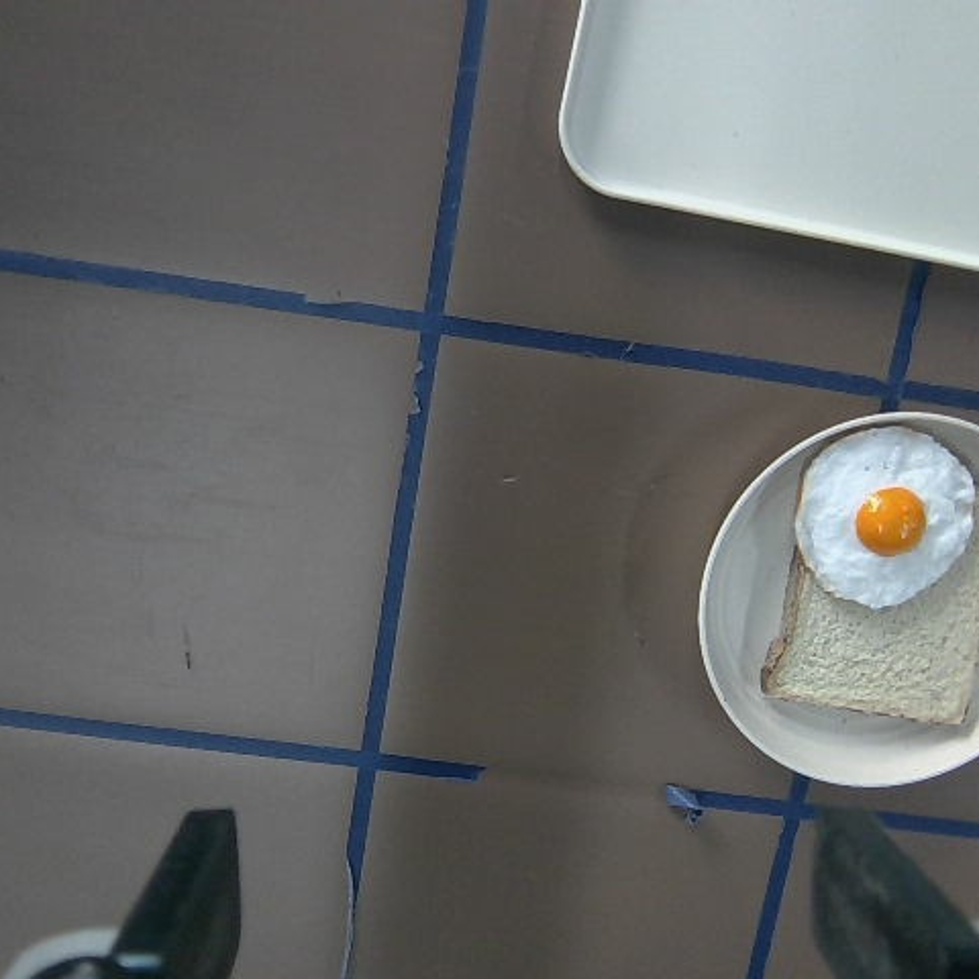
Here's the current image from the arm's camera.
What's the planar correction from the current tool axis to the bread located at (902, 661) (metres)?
right: 0.228, then down: 0.067
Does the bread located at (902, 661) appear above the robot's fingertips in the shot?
yes
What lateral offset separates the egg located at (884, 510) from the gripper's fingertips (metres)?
right: 0.204
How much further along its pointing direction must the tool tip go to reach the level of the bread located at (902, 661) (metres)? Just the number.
0.329
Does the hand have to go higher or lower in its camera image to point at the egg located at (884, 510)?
up
